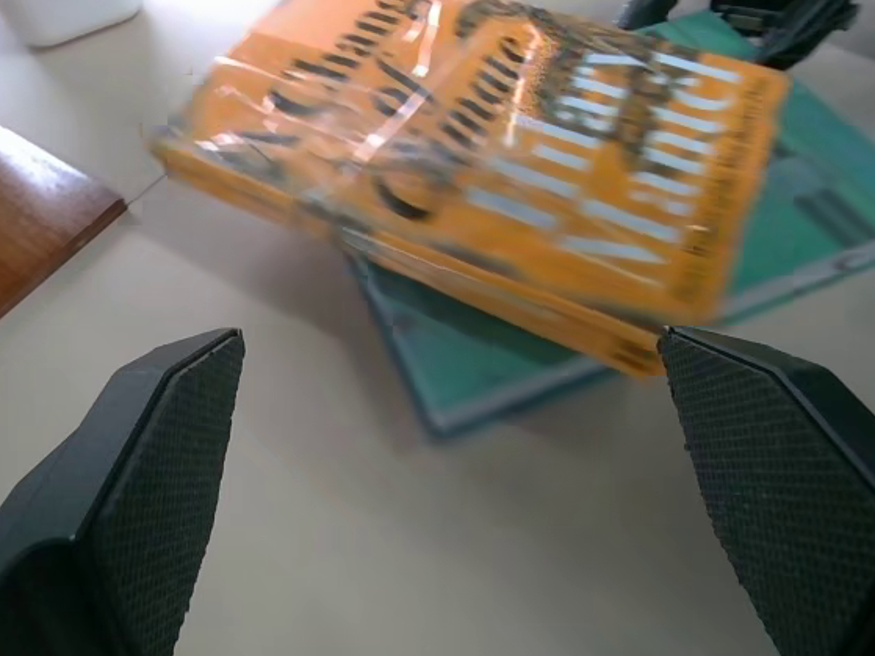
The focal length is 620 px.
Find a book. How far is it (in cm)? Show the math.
Location: (554, 168)
Edges: (226, 54), (741, 235)
Size in the image = √((741 − 226)² + (235 − 54)²) = 546 px
True size ≈ 20.0 cm
Depth = focal length × true size / size in the image = 620 × 20.0 / 546 = 22.7 cm
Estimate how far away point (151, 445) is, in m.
0.066
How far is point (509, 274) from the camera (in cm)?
18.6
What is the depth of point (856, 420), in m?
0.066
